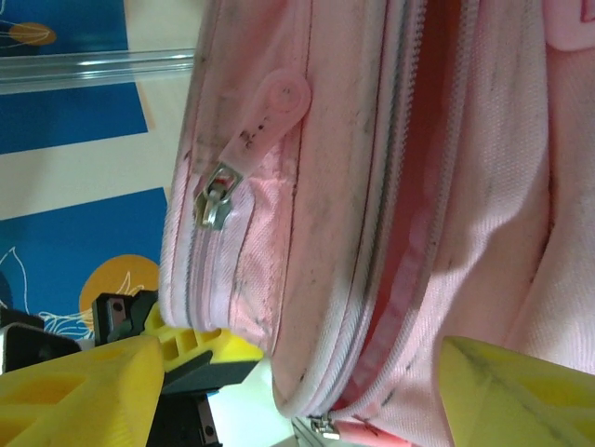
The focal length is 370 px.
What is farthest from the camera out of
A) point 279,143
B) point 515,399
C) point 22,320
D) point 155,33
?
point 155,33

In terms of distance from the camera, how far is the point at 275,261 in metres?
0.11

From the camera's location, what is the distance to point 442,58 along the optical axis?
0.09 m

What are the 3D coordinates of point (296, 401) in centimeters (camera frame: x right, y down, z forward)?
(0.0, 5.8, 11.7)

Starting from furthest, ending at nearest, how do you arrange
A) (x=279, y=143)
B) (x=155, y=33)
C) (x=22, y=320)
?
(x=155, y=33) → (x=22, y=320) → (x=279, y=143)

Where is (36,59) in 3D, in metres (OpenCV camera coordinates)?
(-0.433, -0.275, 0.605)

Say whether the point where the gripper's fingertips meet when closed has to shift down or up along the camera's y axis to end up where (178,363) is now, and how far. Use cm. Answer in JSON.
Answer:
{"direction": "down", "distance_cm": 3.3}

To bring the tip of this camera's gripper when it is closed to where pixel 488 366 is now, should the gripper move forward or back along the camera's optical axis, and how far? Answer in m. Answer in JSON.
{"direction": "back", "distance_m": 0.020}

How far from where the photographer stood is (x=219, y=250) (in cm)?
11.0

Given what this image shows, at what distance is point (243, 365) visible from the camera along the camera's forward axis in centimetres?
18.6

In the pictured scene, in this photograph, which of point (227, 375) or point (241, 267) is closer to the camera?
point (241, 267)

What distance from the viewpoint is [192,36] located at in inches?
25.55

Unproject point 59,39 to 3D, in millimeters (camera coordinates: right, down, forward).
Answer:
(-375, -291, 573)

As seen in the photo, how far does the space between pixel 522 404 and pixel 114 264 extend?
2.316 ft

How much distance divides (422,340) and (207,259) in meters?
0.07

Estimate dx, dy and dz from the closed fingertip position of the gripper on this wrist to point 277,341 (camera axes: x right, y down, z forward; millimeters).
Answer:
(-7, 4, 24)

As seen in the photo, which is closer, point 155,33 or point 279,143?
point 279,143

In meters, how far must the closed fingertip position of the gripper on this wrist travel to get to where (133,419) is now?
0.04

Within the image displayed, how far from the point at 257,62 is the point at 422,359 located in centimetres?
10.3

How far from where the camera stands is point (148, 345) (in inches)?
3.38

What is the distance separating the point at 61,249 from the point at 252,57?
665 mm

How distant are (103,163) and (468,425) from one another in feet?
2.36

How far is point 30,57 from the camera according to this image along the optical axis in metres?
0.60

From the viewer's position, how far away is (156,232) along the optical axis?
0.69 meters

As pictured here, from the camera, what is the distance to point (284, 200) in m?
0.11

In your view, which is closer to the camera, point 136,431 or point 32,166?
point 136,431

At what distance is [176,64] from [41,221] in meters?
0.38
